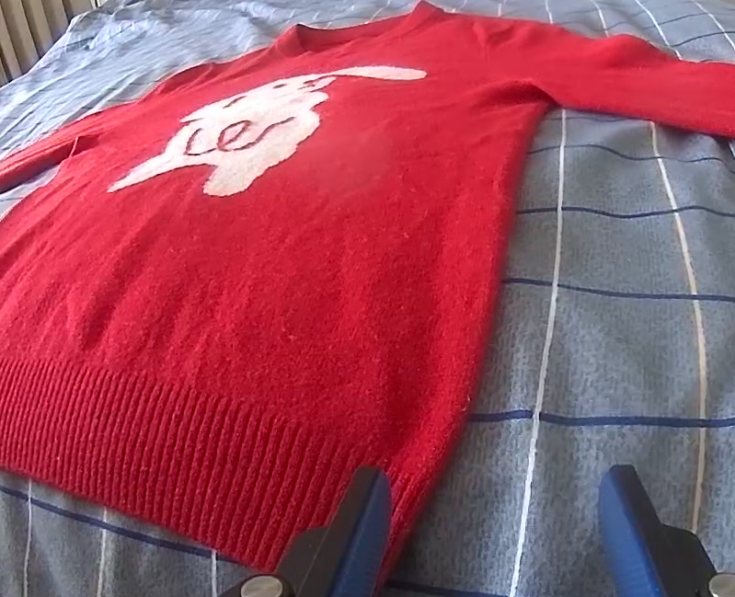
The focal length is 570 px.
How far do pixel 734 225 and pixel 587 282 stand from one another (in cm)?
7.5

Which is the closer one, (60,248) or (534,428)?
(534,428)

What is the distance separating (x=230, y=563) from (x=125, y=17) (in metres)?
1.377

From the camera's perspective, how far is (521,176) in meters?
0.239

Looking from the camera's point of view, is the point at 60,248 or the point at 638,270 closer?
the point at 638,270

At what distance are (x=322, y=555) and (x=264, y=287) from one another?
13.2 centimetres

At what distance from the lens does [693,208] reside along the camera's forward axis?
0.203 metres

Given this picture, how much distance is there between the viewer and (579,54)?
371mm

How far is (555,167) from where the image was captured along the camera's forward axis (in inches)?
9.43

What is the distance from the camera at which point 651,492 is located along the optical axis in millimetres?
131

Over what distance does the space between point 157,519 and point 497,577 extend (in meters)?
0.110

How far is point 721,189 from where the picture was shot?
0.210 m

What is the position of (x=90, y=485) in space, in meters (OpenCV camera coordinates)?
(-0.103, 0.063, 0.180)

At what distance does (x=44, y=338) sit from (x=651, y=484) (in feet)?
0.790

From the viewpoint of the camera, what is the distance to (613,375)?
15.3 centimetres

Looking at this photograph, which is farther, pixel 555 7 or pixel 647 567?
pixel 555 7

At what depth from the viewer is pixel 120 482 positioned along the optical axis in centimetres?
17.7

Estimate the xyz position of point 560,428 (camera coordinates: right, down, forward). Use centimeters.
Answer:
(5.3, 3.6, 14.8)

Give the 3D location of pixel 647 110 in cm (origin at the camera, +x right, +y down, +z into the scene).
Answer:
(15.0, -10.8, 27.6)

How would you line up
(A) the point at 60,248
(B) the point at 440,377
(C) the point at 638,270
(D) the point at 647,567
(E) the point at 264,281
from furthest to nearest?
(A) the point at 60,248 > (E) the point at 264,281 > (C) the point at 638,270 > (B) the point at 440,377 > (D) the point at 647,567

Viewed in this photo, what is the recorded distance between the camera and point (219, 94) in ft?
1.466

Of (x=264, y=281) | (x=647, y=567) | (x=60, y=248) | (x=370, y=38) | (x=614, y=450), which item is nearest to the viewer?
(x=647, y=567)

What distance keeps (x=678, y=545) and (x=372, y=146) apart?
0.242m
